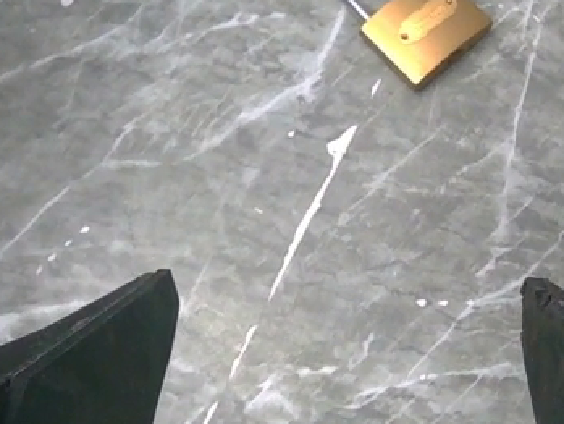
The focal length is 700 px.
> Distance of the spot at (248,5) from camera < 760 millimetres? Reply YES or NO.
YES
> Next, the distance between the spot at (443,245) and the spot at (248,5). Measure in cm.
Looks like 17.2 centimetres.
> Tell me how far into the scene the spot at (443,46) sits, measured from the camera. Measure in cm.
That's 35.8 centimetres.
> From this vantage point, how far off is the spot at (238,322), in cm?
That's 35.0 centimetres.
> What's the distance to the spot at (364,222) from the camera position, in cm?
Around 35.6 centimetres.
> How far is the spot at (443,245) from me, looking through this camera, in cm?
About 34.8 centimetres.
